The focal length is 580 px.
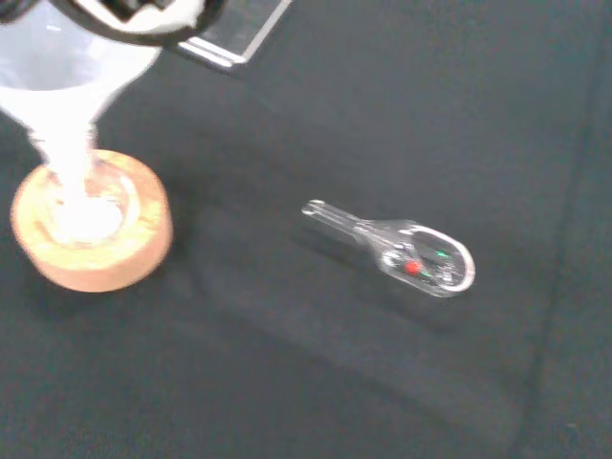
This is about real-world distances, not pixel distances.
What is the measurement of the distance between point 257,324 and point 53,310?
0.112 metres

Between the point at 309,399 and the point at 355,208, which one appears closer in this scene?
the point at 309,399

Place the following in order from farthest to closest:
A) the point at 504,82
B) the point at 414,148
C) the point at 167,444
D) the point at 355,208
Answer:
the point at 504,82 > the point at 414,148 > the point at 355,208 > the point at 167,444

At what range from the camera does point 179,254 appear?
1.147 ft

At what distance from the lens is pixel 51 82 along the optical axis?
0.263 metres

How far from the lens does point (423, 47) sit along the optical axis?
465 millimetres

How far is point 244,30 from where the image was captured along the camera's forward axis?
449 millimetres

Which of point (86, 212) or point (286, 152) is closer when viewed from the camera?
point (86, 212)

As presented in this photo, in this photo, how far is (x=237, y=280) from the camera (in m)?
0.346

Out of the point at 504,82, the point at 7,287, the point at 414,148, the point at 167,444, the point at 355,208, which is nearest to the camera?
the point at 167,444

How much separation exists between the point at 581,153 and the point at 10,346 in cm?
39.4

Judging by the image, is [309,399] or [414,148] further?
[414,148]

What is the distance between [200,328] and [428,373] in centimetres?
13.2

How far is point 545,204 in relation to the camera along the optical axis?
1.324ft

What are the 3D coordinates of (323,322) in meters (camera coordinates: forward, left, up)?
(0.340, -0.009, -0.054)

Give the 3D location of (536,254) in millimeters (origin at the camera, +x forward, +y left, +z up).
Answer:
(382, -148, -16)

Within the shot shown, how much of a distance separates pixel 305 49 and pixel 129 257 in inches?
8.79

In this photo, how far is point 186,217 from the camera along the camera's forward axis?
0.362 m

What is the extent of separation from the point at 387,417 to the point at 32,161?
26.4cm

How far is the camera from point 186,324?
1.080ft

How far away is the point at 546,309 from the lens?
363 millimetres

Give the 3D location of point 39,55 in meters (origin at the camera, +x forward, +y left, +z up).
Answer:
(0.259, 0.118, 0.077)

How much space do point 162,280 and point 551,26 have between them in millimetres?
385
